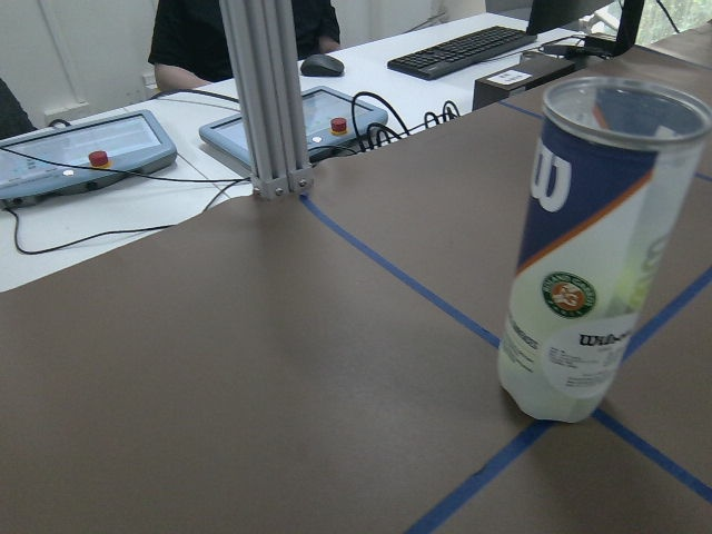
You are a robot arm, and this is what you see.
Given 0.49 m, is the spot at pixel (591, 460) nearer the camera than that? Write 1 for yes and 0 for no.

1

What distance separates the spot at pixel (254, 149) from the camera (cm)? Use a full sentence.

The distance between the lens and the spot at pixel (254, 149) is 56.4 cm.

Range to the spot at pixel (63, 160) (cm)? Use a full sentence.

In this image, the depth of the spot at pixel (63, 160) is roughly 86.7 cm.

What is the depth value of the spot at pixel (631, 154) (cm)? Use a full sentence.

From the lens, the spot at pixel (631, 154) is about 22.2 cm away.

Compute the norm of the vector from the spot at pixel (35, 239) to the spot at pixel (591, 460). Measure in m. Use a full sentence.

The spot at pixel (35, 239) and the spot at pixel (591, 460) sit about 0.752 m from each other.

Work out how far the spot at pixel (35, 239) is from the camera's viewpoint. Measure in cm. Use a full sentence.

The distance between the lens and the spot at pixel (35, 239) is 73.7 cm.

